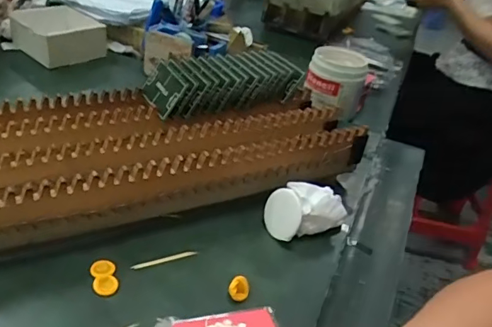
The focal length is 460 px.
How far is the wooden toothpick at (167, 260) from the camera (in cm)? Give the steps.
Edges: (130, 269), (197, 251)
Real size ≈ 6.6 cm
Size in the image = sqrt((197 - 130)^2 + (269 - 251)^2) = 69 px
Distance from the camera = focal length * real size / size in the image = 460 * 6.6 / 69 = 44.0 cm
